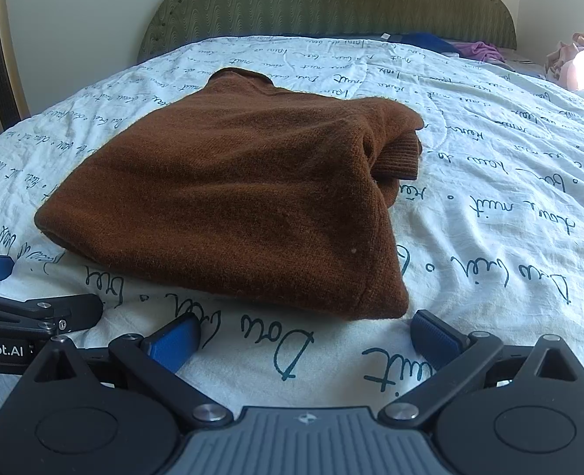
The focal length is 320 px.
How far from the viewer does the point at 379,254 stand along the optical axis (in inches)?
4.76

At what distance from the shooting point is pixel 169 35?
0.900 m

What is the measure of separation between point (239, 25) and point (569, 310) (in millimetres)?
1208

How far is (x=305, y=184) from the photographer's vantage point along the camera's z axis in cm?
15.1

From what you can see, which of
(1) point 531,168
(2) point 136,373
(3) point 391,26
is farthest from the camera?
(3) point 391,26

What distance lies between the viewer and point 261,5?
953 millimetres

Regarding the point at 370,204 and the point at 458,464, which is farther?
the point at 370,204

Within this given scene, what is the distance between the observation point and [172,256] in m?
0.139

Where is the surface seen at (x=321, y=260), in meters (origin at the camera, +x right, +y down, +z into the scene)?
(0.011, 0.009, 0.126)

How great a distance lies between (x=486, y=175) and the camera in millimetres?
221

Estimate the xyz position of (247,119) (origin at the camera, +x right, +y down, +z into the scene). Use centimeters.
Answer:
(-3.1, -8.1, 21.6)

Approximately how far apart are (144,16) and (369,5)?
88.8 centimetres

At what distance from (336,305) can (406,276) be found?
0.058 metres

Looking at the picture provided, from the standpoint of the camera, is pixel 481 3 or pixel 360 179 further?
pixel 481 3

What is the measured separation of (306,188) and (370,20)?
1379mm

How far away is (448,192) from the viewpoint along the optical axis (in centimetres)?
21.0

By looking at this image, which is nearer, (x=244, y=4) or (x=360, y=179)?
(x=360, y=179)

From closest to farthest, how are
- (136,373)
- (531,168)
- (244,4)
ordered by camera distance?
(136,373) < (531,168) < (244,4)

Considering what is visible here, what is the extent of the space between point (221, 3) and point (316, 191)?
3.663ft

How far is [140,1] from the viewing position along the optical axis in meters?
0.809

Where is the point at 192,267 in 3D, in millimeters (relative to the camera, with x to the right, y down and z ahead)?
(-42, 13, 134)

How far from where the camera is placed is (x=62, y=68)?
81.8 centimetres

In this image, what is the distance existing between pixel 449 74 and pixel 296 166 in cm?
45.8
